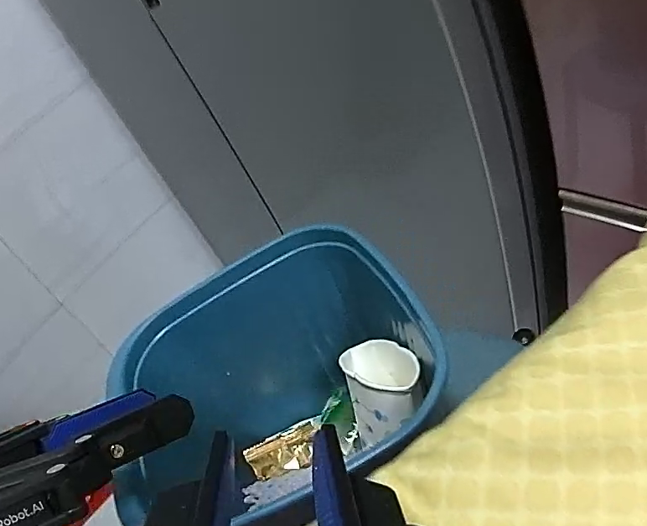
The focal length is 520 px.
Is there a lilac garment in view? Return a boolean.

False

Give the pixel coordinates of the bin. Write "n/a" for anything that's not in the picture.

264,294

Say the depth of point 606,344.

154 mm.

